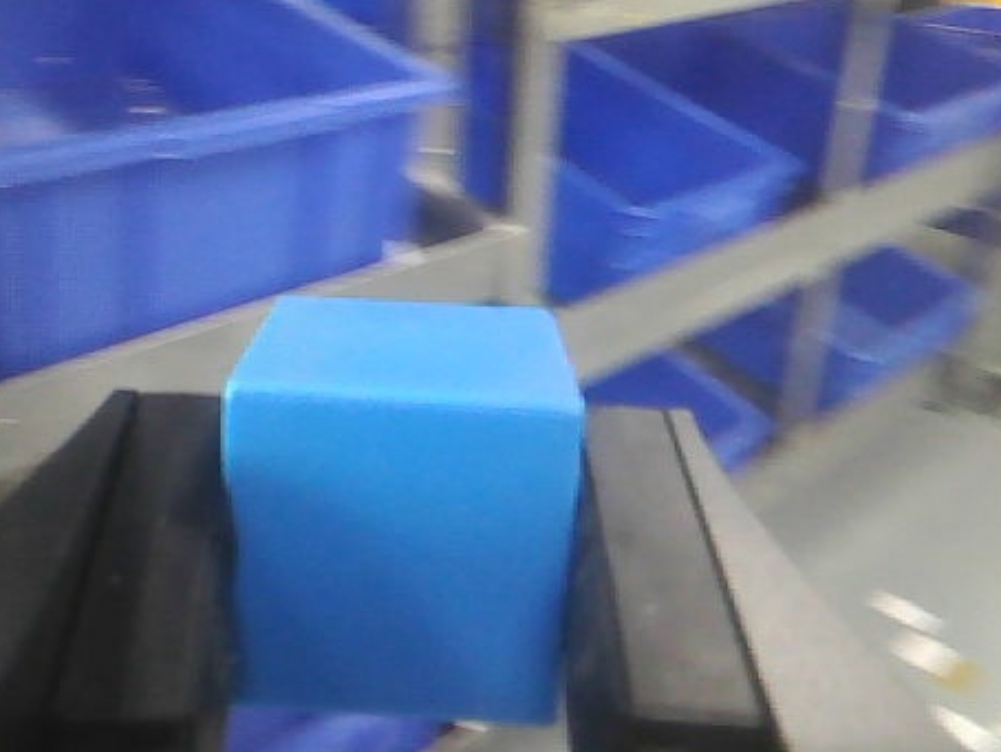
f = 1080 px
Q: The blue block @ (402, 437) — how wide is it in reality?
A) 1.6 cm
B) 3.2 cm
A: B)
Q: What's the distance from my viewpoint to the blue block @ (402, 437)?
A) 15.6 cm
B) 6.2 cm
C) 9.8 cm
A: C)
